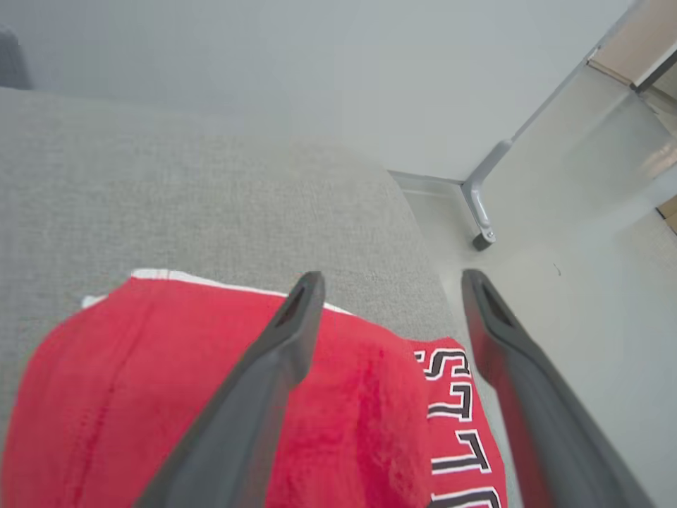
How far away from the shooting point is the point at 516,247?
106.9cm

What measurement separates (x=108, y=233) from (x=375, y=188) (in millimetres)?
242

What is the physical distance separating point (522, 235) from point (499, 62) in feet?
2.140

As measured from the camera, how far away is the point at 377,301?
0.934 ft

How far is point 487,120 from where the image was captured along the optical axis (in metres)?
0.751

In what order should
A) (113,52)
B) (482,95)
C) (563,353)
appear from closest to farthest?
(113,52)
(482,95)
(563,353)

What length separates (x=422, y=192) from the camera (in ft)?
3.364

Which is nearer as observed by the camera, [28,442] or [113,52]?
[28,442]

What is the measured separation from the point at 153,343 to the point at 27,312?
10.3 cm

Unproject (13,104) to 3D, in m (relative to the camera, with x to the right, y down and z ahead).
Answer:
(-0.236, -0.109, 0.266)

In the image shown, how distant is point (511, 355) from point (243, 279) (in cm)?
20.4

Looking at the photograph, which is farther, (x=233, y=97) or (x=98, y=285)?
(x=233, y=97)

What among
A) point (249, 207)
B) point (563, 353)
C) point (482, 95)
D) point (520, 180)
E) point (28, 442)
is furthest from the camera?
point (520, 180)

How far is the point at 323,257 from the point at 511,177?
1251 mm

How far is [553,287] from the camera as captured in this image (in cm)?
101.4

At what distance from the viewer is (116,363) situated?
0.133 meters

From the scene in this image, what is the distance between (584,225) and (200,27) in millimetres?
1429

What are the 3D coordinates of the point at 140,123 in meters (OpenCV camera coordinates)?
(-0.161, -0.107, 0.299)

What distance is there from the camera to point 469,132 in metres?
0.770

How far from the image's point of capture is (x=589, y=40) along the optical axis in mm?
610

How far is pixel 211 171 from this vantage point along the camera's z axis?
29.4 cm

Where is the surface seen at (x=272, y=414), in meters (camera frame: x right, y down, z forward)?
(-0.013, 0.032, 0.071)
